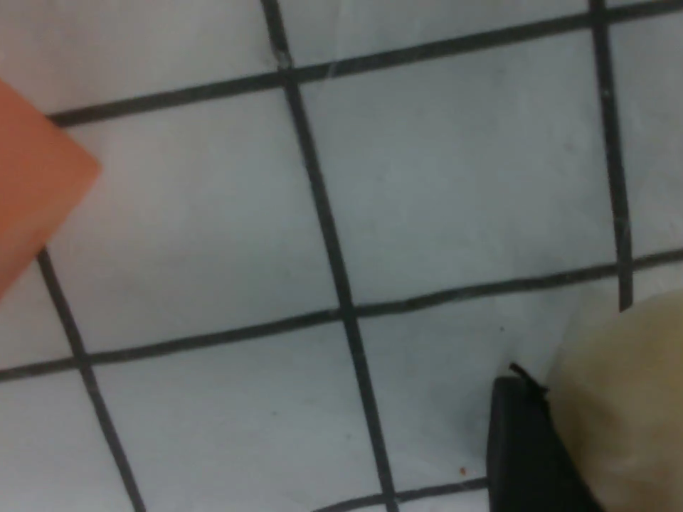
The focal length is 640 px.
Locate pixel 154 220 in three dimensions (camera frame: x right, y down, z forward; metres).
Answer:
(-0.030, -0.006, 0.107)

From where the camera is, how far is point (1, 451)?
0.12 m

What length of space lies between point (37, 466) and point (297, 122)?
7.8cm

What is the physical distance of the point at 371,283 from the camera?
109 mm

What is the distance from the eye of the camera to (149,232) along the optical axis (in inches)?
4.22

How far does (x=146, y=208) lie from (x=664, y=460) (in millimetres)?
92

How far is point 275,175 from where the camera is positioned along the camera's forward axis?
104 millimetres

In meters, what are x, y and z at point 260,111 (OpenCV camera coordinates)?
(-0.013, -0.023, 0.102)

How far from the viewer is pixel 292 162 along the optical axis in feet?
0.34

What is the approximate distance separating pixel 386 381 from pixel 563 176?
47 mm

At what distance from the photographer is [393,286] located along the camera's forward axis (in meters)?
0.11

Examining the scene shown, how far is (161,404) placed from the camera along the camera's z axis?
0.381ft

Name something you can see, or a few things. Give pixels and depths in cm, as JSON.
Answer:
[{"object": "dumpling", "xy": [642, 398], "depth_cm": 10.1}]

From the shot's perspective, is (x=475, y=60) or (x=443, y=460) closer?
(x=475, y=60)

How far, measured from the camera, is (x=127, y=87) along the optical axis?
101mm

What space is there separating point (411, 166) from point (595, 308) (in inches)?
1.63

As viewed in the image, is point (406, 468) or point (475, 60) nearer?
point (475, 60)
